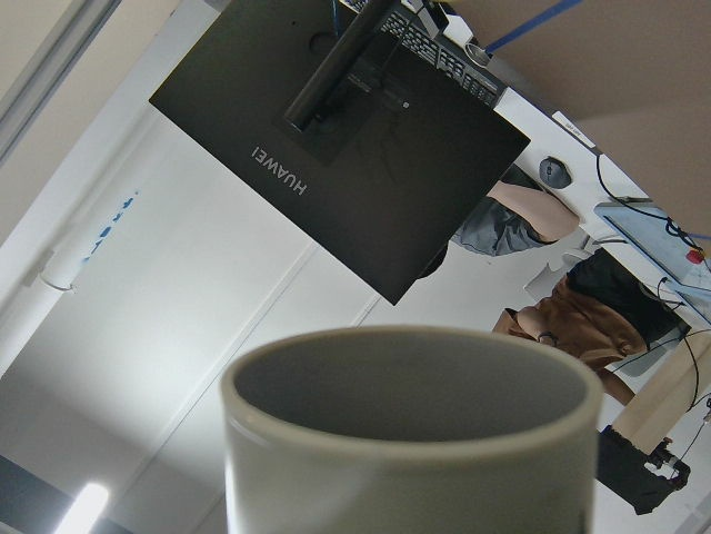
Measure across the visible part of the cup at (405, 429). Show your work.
Actual span: about 7.8 cm
Endpoints: (227, 429), (596, 429)
Span in the image = 596 - 227 = 369 px
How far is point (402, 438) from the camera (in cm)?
15.5
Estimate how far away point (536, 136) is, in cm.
115.3
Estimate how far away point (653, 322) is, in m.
1.711
